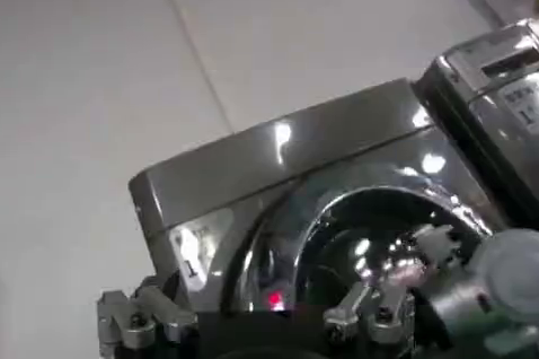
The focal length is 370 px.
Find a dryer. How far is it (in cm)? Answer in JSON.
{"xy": [283, 212], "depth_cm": 68.5}
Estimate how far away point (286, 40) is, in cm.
187.0
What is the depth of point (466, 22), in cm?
194.4
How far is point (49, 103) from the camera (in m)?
1.690
